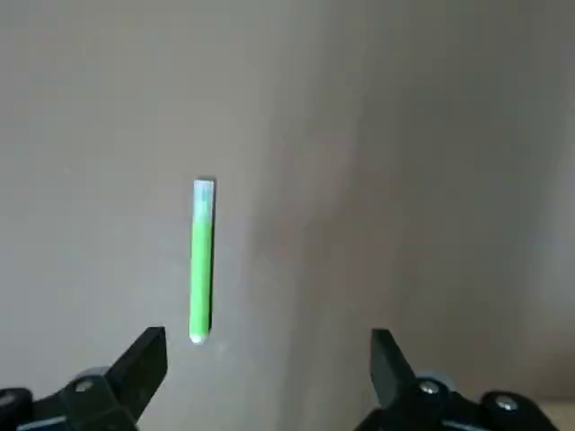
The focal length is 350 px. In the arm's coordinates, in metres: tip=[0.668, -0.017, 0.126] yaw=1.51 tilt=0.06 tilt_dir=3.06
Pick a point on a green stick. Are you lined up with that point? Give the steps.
Green stick: at (202, 260)
Spot straight below the gripper: (281, 272)
Gap right in the image: about -0.064 m
Gap up in the image: about 0.010 m
Image right, in the arm's axes = (cos(yaw), sin(yaw)) = (cos(1.51), sin(1.51)) = (0.061, 0.998)
Image up, in the arm's axes = (-sin(yaw), cos(yaw)) = (-0.998, 0.061)
Move = gap right * image right + gap up * image up = -0.064 * (0.061, 0.998) + 0.010 * (-0.998, 0.061) = (-0.014, -0.063) m
Target = tip + move = (0.668, -0.017) + (-0.014, -0.063) = (0.654, -0.080) m
Length of the move = sqrt((-0.014)^2 + (-0.063)^2) = 0.065 m
Lined up (within 0.02 m)? 0.065 >= 0.02, so no
